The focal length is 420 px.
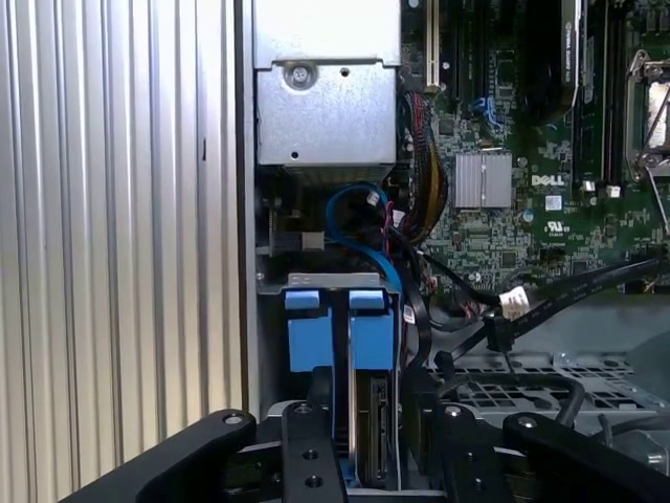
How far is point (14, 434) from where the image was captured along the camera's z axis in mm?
365

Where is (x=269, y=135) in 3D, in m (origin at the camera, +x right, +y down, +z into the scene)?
(-0.030, -0.054, 0.186)

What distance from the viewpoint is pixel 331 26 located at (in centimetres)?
18.3

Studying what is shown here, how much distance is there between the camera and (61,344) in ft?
1.176

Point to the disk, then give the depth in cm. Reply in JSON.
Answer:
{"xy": [371, 420], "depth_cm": 20.9}

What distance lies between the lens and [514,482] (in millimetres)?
102

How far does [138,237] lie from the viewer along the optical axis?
35.2 cm

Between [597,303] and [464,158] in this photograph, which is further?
[597,303]

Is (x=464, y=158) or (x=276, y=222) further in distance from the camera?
(x=464, y=158)

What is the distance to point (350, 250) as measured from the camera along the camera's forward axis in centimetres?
25.9

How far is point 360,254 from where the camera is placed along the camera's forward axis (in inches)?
10.01

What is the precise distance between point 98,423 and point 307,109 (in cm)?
34.0

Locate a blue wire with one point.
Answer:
[332,216]

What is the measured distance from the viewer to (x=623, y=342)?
1.147 feet

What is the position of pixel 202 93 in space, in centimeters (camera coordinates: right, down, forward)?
(-11.3, -13.7, 34.8)

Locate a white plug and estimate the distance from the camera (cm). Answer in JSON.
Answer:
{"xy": [512, 302], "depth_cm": 21.2}

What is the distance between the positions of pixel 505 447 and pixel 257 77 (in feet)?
0.561

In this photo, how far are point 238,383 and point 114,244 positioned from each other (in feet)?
0.523

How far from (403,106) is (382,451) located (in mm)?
202

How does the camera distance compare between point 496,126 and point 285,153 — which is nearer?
point 285,153
